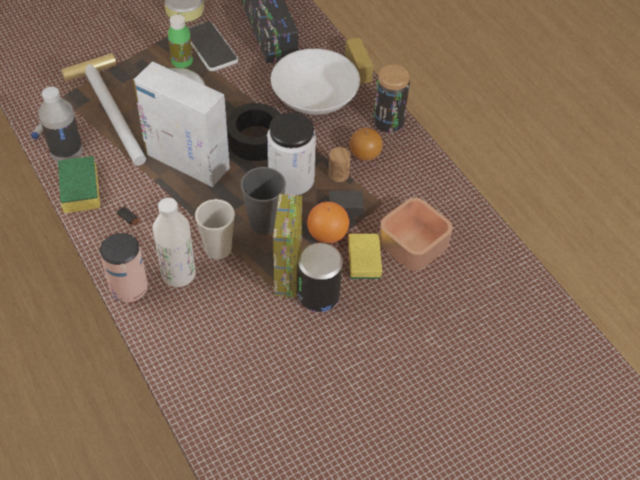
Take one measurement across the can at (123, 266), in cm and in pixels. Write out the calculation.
Physical size: about 6.2 cm
Endpoints: (105, 271), (142, 263)
Size in pixels = sqrt((142 - 105)^2 + (271 - 263)^2) = 38 px
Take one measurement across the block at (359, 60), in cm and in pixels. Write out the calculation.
Physical size: about 10.2 cm
Endpoints: (349, 39), (369, 81)
Size in pixels = sqrt((369 - 349)^2 + (81 - 39)^2) = 47 px
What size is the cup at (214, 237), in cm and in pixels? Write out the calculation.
Physical size: about 10.6 cm
Endpoints: (214, 200), (214, 258)
Size in pixels = 258 - 200 = 58 px
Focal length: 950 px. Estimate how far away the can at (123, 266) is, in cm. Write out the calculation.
Depth = focal length * physical size / size in pixels = 950 * 6.2 / 38 = 155.0 cm
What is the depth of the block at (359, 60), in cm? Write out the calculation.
Depth = focal length * physical size / size in pixels = 950 * 10.2 / 47 = 206.2 cm
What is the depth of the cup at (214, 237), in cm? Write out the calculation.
Depth = focal length * physical size / size in pixels = 950 * 10.6 / 58 = 173.6 cm
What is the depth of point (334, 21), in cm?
323.8
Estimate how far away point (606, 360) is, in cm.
162.1
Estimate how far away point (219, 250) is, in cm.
170.0
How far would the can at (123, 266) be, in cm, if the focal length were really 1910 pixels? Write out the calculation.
Depth = focal length * physical size / size in pixels = 1910 * 6.2 / 38 = 311.6 cm
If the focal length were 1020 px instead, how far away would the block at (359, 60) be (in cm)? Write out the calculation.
Depth = focal length * physical size / size in pixels = 1020 * 10.2 / 47 = 221.4 cm
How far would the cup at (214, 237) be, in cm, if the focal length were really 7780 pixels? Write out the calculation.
Depth = focal length * physical size / size in pixels = 7780 * 10.6 / 58 = 1421.9 cm
